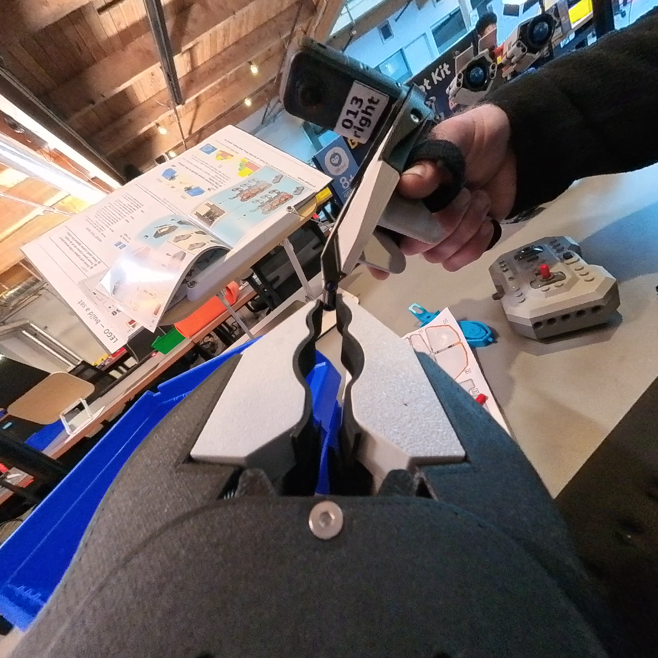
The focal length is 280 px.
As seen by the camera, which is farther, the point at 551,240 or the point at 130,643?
the point at 551,240

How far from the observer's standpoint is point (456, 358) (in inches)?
9.52

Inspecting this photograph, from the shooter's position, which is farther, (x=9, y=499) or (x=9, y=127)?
(x=9, y=127)

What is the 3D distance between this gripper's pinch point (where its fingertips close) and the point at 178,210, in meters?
0.440

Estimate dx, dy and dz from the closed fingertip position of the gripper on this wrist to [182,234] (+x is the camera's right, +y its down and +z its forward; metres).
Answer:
(-0.206, -0.117, 0.236)

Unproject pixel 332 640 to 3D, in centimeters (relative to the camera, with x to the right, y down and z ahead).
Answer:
(0.0, 4.2, 3.7)

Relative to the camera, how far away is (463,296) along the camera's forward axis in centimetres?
30.9

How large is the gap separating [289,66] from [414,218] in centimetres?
14.3

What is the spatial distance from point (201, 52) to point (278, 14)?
1684 millimetres

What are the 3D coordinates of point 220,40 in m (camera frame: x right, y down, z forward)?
(-1.709, -4.535, 4.336)

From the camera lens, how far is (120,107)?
4.129m

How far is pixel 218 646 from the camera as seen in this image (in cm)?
3.7

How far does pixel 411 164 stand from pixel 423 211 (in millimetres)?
27

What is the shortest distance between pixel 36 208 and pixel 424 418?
21.115 feet

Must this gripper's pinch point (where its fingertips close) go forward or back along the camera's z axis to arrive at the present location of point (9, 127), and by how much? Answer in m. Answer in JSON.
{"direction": "forward", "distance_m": 2.473}

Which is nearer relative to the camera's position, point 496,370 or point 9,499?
point 496,370

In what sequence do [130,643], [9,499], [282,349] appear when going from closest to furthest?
1. [130,643]
2. [282,349]
3. [9,499]

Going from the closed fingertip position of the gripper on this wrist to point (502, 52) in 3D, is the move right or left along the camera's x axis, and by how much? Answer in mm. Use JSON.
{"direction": "right", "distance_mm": 212}

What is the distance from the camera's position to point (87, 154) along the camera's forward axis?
3577 mm

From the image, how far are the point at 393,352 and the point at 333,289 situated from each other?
0.066 metres

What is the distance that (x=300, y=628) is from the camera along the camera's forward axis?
38mm

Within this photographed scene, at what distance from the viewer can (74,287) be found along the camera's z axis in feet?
1.298

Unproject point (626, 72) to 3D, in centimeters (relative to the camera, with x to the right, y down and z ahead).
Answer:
(17.9, -15.5, 16.6)

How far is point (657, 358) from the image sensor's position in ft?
0.526

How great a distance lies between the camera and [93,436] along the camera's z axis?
170.2 cm

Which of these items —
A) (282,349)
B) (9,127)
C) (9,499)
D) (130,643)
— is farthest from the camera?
(9,127)

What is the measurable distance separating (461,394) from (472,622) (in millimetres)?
49
